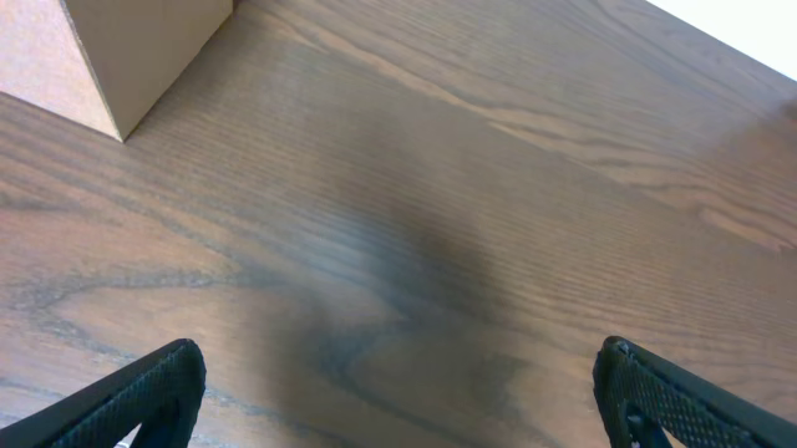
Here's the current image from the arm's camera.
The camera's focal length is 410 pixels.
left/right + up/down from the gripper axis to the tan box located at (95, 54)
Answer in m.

left by 0.134 meters, up by 0.065 meters

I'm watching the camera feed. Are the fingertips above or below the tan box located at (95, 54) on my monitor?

below

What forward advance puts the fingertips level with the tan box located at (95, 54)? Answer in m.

about 0.120 meters

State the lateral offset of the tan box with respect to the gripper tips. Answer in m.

left by 0.134 meters

